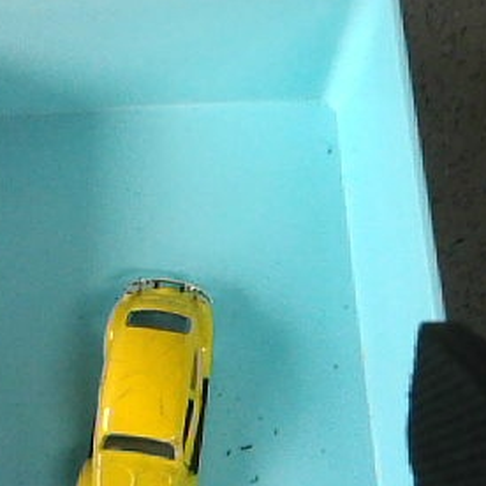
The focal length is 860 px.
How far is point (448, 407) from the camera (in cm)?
10.1
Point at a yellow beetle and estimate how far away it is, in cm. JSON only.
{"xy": [150, 421], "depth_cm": 34.0}
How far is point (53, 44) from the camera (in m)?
0.378
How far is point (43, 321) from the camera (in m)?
0.400
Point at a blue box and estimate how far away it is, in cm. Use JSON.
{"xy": [402, 136], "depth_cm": 32.4}
